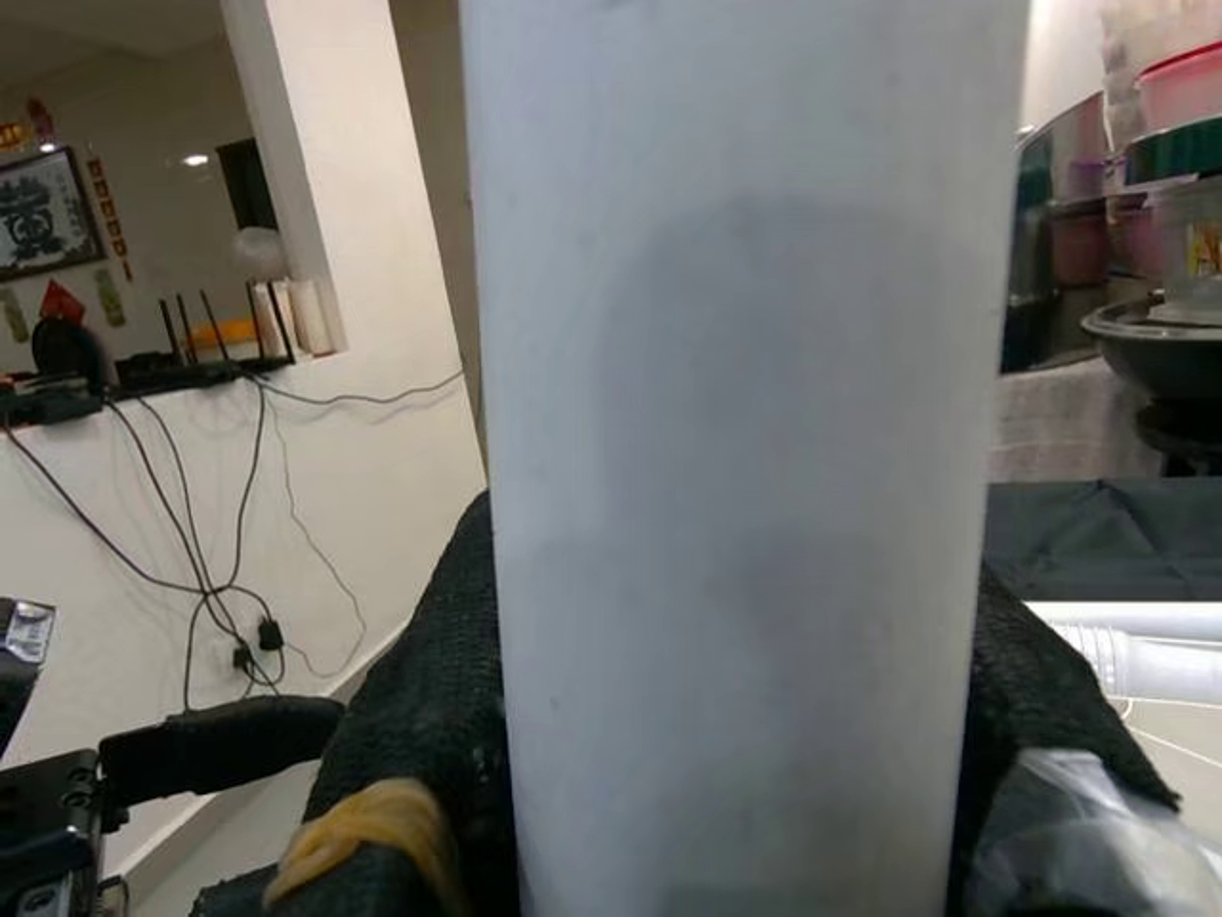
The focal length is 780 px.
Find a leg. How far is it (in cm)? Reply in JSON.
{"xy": [745, 459], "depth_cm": 5.6}
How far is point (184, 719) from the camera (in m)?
0.242
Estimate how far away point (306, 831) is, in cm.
5.9
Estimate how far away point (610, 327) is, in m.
0.056
